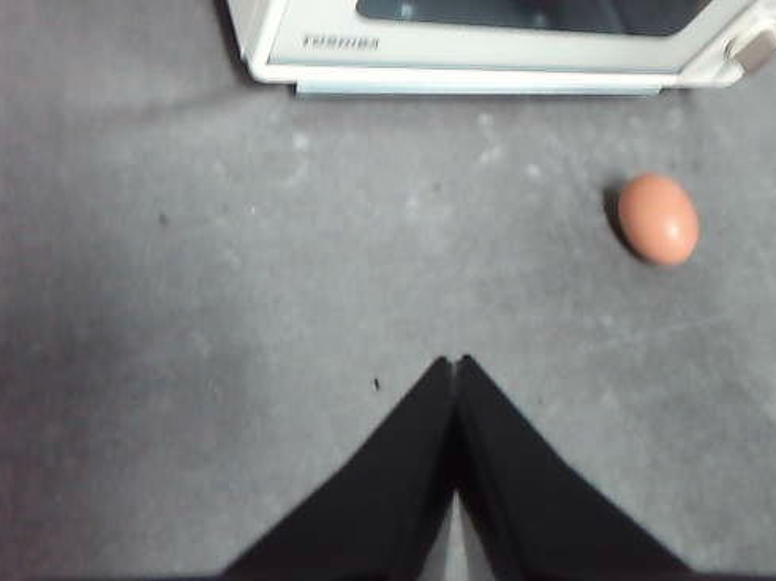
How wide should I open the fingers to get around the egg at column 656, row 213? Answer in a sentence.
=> It's about 1.8 inches across.
